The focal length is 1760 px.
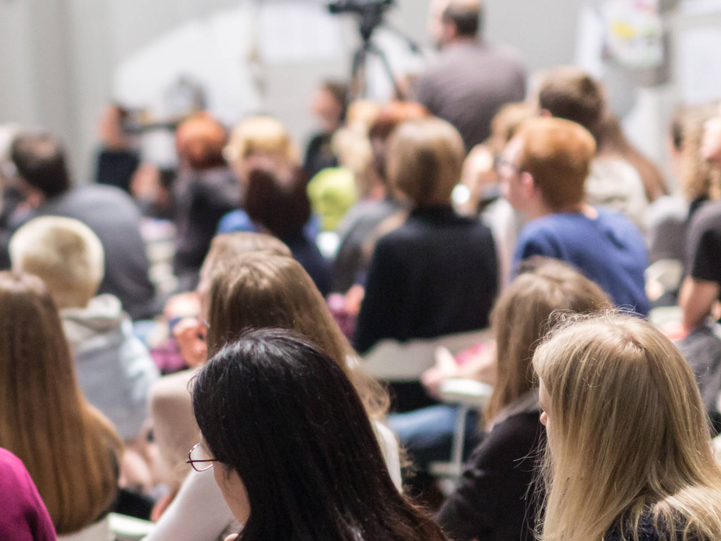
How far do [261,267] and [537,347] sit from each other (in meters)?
0.85

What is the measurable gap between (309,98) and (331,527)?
8866 millimetres

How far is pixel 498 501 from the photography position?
3241 mm

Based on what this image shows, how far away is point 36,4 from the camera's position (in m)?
12.1

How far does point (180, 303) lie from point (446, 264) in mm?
973

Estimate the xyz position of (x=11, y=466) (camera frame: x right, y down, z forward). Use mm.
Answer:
(-546, 306, 2715)

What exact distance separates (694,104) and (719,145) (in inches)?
87.4

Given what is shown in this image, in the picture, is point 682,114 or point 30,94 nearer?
point 682,114

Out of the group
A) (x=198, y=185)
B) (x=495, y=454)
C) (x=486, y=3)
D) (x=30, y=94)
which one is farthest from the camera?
(x=30, y=94)

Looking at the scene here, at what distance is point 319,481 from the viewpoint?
201 cm

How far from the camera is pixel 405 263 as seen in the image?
5.15 metres

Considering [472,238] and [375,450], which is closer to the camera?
[375,450]

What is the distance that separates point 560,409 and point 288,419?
439mm

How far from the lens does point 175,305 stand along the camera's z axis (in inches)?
222

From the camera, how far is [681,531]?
2.17 meters

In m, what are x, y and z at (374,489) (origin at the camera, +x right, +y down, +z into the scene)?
(0.02, 0.25, 2.05)

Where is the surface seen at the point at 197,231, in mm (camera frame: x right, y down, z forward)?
(-615, -149, 6682)

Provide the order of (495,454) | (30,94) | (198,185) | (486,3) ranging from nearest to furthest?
1. (495,454)
2. (198,185)
3. (486,3)
4. (30,94)

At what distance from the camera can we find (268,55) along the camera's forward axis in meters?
11.0

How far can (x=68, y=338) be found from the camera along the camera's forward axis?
3.84 metres

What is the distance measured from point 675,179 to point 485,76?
987mm

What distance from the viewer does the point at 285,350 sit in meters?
2.04

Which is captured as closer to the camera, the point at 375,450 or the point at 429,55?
the point at 375,450
